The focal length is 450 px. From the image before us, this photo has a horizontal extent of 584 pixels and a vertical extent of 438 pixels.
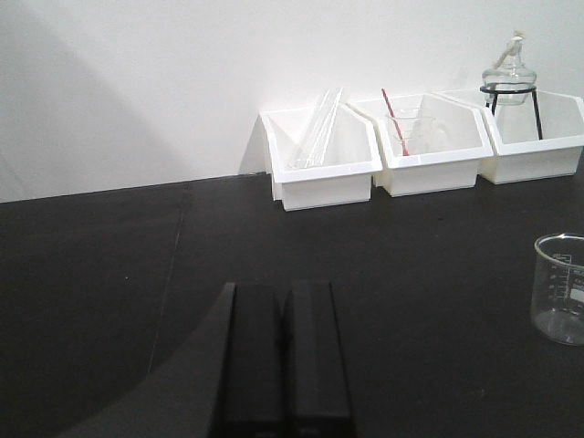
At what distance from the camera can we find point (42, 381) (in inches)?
14.27

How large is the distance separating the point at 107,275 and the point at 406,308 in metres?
0.33

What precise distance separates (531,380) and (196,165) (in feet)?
2.07

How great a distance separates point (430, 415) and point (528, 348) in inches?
4.41

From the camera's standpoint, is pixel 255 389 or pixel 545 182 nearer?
pixel 255 389

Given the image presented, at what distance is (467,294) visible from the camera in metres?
0.43

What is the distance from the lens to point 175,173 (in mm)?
824

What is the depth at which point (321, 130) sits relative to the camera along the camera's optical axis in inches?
31.27

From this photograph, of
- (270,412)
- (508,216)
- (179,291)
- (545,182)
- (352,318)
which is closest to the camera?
(270,412)

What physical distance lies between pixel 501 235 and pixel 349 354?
1.631 ft

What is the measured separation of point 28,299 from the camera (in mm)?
480

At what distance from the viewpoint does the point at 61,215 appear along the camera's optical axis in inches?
27.82

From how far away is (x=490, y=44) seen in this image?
817 mm

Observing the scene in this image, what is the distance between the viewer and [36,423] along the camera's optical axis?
1.058ft

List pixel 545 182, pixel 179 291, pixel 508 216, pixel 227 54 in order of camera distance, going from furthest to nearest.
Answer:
pixel 227 54 → pixel 545 182 → pixel 508 216 → pixel 179 291

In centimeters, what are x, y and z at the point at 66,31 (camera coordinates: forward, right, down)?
(72.2, -34.5, -26.5)

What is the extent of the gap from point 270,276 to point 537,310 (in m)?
0.25

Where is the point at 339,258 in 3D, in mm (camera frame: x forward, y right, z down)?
(511, 65, 69)

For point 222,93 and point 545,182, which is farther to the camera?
point 222,93

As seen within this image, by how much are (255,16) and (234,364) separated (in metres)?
0.74

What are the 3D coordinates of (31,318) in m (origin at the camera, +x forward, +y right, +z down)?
(0.448, -0.248, 0.118)

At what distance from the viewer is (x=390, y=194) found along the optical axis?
669 mm

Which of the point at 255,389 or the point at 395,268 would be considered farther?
the point at 395,268
